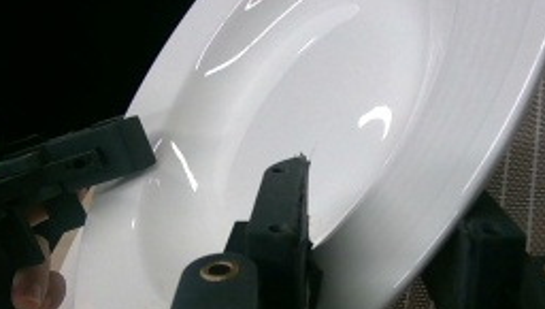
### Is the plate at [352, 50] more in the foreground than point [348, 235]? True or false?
False.

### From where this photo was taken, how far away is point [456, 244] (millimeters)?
75

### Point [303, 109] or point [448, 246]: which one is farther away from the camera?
point [303, 109]

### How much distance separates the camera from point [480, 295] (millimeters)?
71

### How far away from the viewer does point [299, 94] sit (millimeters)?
193

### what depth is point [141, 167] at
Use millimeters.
216

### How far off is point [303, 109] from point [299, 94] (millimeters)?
9

